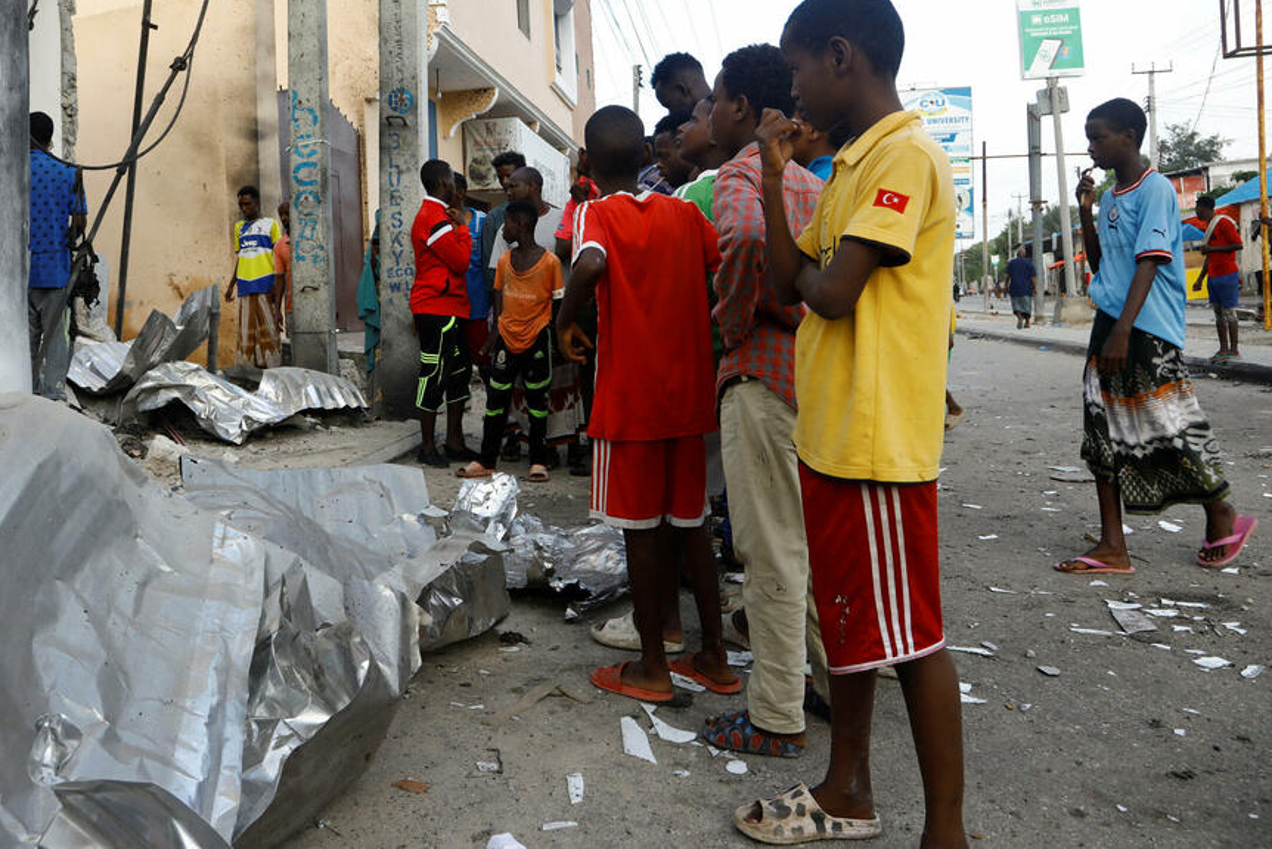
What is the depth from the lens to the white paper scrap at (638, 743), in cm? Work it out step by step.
Opposite edges: (628, 716), (643, 760)
Real size parallel to the image plane: about 11.9 cm
Size in pixels = sqrt((643 - 628)^2 + (760 - 716)^2) = 46 px
Focal length: about 950 px
Depth = focal length * real size / size in pixels = 950 * 11.9 / 46 = 245.8 cm
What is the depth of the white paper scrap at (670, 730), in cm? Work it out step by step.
Opposite edges: (642, 706), (695, 742)
Real size parallel to the image plane: about 16.4 cm
Size in pixels = sqrt((695 - 642)^2 + (742 - 706)^2) = 64 px
Depth = focal length * real size / size in pixels = 950 * 16.4 / 64 = 243.4 cm
